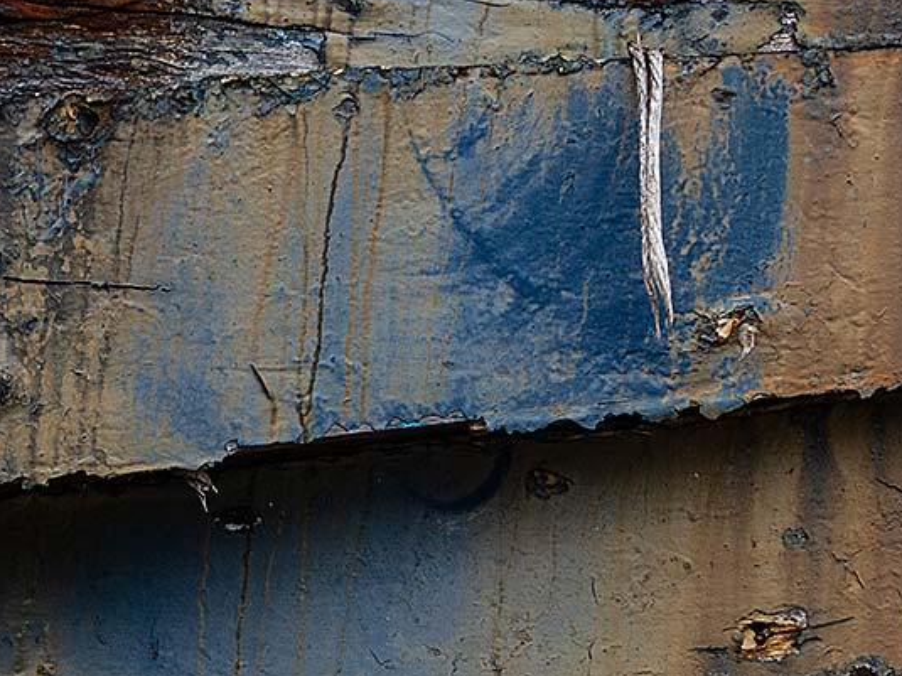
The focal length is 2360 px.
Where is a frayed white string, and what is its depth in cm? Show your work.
Position in the image: (651, 182)
Edge pixels: (641, 44), (658, 334)
Size in pixels = sqrt((658 - 641)^2 + (334 - 44)^2) = 290 px
True size: about 12.0 cm
Distance from the camera = focal length * true size / size in pixels = 2360 * 12.0 / 290 = 97.7 cm
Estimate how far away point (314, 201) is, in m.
0.96
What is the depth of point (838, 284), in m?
1.00
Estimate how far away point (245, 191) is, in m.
0.96
